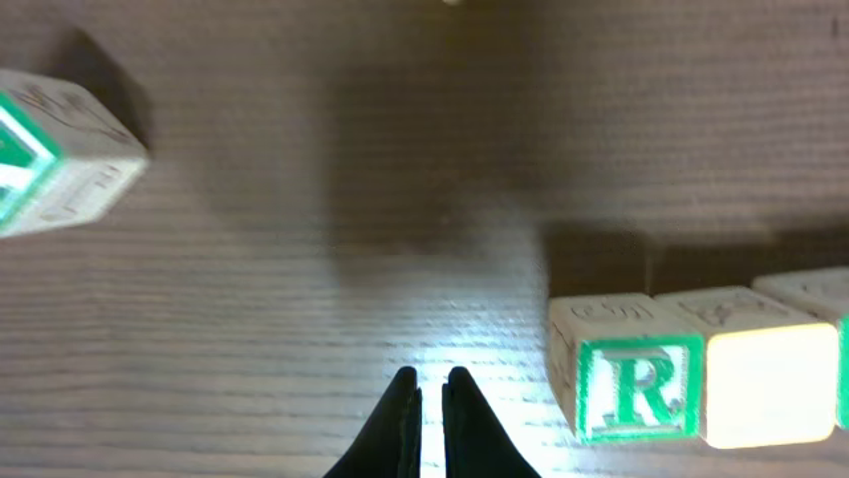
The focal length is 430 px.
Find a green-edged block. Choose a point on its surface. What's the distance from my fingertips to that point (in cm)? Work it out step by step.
Where the fingertips would meet: pixel (423, 392), depth ~ 9.5 cm
Green-edged block: pixel (638, 372), depth ~ 10.2 cm
Forward = object depth - fingertip depth = 10.2 - 9.5 = 0.7 cm
Right of the fingertips ~ 5.1 cm
Down from the fingertips ~ -0.2 cm
Distance = sqrt(forward**2 + right**2 + down**2) = sqrt(0.7**2 + 5.1**2 + (-0.2)**2) = 5.2 cm
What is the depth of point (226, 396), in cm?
14.0
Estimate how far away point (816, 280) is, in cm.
12.0
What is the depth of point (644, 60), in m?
0.118
